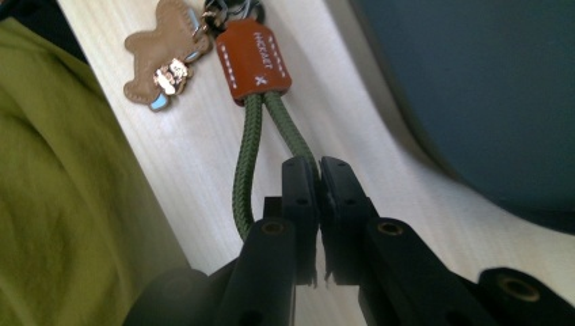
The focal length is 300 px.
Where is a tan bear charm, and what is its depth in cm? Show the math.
Pixel: (168, 46)
Edges: (126, 96), (195, 18)
Span in pixels = √((195 - 126)² + (96 - 18)²) = 104 px
True span ≈ 5.5 cm
Distance = focal length · true span / span in pixels = 300 · 5.5 / 104 = 15.9 cm
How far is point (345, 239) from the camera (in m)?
0.076
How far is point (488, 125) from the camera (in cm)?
12.9
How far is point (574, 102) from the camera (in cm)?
12.1
